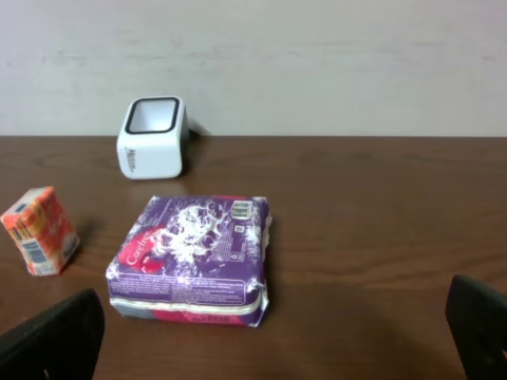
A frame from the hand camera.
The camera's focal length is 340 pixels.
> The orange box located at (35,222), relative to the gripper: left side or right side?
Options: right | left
left
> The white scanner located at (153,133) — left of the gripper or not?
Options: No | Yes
Yes
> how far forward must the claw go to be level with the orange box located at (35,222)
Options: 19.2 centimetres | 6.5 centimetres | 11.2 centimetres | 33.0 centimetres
19.2 centimetres
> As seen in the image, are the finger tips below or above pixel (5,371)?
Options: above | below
above
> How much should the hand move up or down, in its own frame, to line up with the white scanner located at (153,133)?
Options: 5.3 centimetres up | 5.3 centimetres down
5.3 centimetres down
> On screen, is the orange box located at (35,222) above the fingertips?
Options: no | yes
yes
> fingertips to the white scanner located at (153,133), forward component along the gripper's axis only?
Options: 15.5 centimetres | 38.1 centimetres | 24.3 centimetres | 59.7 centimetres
38.1 centimetres
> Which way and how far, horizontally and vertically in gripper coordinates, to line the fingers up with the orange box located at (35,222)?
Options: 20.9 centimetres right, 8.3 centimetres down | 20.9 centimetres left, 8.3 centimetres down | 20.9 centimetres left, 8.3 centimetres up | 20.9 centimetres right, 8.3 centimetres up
20.9 centimetres left, 8.3 centimetres down
